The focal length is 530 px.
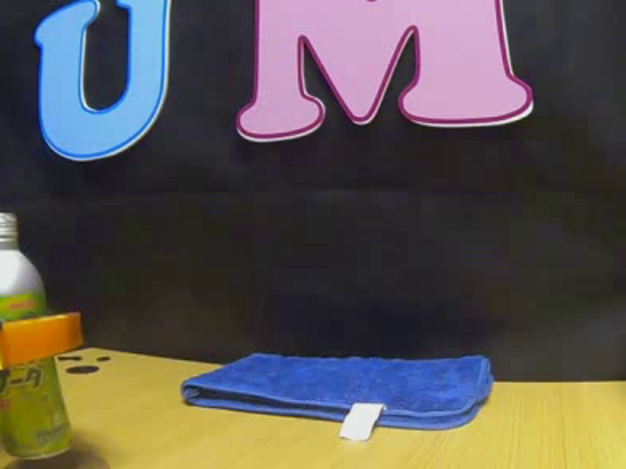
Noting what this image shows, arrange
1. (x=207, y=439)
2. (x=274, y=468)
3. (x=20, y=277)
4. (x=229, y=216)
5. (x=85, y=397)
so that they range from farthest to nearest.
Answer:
(x=229, y=216) > (x=85, y=397) > (x=207, y=439) > (x=274, y=468) > (x=20, y=277)

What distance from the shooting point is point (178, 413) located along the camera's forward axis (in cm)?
57.5

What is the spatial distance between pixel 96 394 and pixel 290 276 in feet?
1.14

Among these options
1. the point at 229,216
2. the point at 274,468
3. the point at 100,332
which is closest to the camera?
the point at 274,468

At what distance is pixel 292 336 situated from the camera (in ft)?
2.45

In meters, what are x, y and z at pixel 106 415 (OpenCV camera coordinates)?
(-0.266, 0.238, 0.560)

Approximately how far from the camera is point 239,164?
73.1 cm

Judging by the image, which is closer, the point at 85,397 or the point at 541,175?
the point at 541,175

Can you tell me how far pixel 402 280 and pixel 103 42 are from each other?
67.5cm

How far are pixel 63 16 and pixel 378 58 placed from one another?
62.8 cm

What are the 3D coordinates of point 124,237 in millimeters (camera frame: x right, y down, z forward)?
(-326, 2, 837)

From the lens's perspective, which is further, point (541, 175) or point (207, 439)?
point (541, 175)

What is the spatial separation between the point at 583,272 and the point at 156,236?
64.0 cm

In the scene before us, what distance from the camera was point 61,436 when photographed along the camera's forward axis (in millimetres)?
344

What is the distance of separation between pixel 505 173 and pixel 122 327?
70.7cm

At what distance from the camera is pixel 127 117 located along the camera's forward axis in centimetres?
78.1

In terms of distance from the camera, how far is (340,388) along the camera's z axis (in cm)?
58.6

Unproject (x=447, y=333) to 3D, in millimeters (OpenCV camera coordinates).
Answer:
(178, 152, 657)

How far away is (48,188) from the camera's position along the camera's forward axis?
34.99 inches

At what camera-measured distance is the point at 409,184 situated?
64.3cm

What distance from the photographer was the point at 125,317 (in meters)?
0.87

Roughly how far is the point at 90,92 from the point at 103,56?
70 mm

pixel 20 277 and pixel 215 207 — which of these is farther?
pixel 215 207
